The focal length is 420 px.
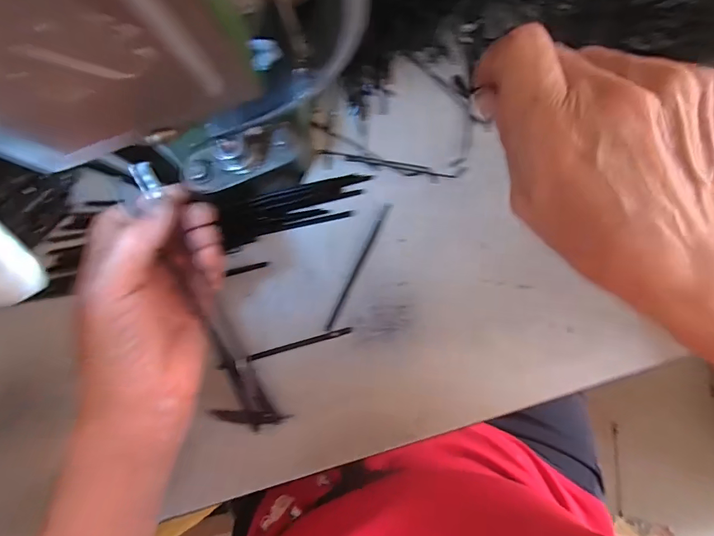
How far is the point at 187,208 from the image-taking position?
241 mm

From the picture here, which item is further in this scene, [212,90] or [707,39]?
[707,39]

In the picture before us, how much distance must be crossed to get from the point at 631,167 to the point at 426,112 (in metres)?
0.177

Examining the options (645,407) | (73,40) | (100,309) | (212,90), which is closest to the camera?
(73,40)

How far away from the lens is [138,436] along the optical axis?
213 millimetres

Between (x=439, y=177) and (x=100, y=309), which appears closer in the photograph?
(x=100, y=309)

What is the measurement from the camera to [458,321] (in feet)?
0.972

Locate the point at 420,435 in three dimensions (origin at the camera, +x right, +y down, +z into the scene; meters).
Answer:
(0.043, 0.114, 0.286)

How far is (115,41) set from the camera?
0.107 meters

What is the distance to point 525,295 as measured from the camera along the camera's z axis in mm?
290

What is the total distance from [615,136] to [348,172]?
189 millimetres

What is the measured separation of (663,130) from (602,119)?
0.023 m

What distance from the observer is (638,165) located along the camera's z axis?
149mm

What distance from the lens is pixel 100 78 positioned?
11.7cm

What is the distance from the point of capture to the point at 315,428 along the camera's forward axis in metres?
0.298

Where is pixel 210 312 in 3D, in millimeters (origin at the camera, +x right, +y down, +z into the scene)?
(-91, 28, 263)

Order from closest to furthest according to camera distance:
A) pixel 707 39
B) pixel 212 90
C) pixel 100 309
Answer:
pixel 212 90
pixel 100 309
pixel 707 39

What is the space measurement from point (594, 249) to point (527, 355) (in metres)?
0.138

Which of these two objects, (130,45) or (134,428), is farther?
(134,428)

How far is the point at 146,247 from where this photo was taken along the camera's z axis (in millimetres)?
220

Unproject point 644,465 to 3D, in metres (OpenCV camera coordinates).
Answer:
(0.659, 0.451, 0.960)

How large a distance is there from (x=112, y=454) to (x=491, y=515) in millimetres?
228

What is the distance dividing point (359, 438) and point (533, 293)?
15.6 cm
